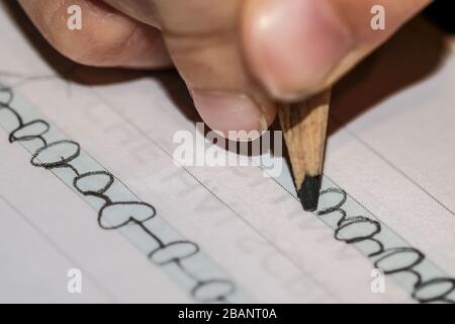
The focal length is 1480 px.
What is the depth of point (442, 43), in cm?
24.7
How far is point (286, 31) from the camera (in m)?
0.190
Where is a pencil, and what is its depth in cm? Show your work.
Position in the image: (306, 144)
Endpoints: (305, 100), (308, 211)
Span in the image = sqrt((308 - 305)^2 + (211 - 100)^2) = 111 px
True span: about 1.6 cm
Depth = focal length * true span / span in the image = 1480 * 1.6 / 111 = 21.3 cm
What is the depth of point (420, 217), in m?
0.213
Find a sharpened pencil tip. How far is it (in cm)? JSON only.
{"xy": [309, 192], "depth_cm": 21.4}
